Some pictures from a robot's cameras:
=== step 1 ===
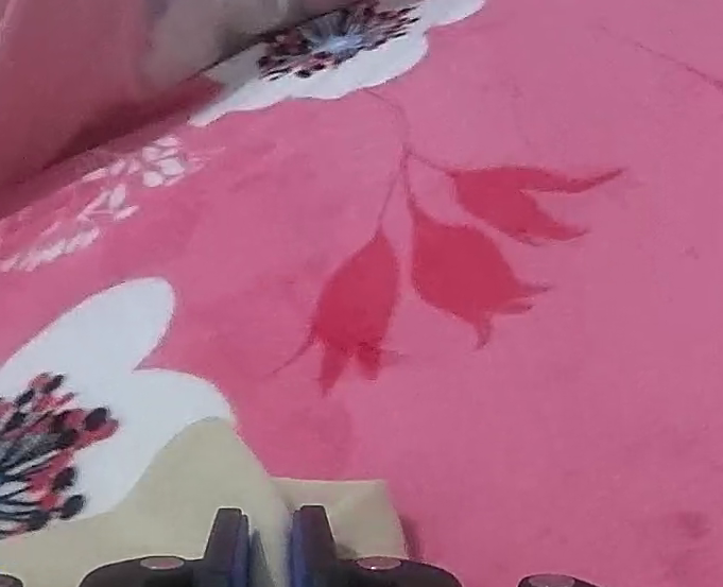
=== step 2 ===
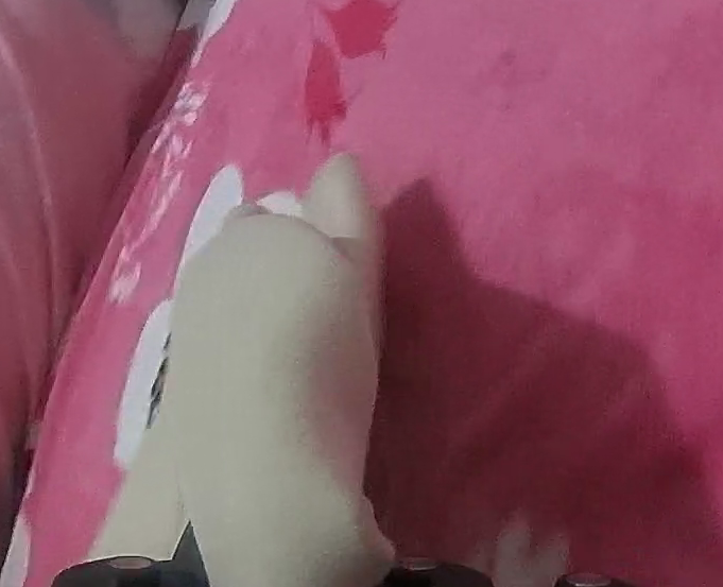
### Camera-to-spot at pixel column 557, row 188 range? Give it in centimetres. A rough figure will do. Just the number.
22

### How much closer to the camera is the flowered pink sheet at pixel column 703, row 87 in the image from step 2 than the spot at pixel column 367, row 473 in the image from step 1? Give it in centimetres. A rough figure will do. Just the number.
3

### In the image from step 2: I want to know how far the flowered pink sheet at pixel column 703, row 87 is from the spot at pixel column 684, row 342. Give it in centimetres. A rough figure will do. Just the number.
7

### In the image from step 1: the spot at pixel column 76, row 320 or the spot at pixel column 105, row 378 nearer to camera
spot at pixel column 105, row 378

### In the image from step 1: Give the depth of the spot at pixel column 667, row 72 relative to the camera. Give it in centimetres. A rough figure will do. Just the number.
35

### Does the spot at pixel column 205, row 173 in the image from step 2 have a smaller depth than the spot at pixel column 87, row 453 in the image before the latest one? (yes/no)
No.

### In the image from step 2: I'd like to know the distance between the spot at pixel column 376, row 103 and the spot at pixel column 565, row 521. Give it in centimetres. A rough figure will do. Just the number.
22

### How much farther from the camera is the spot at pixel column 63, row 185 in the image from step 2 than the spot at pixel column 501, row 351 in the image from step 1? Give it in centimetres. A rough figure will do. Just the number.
41

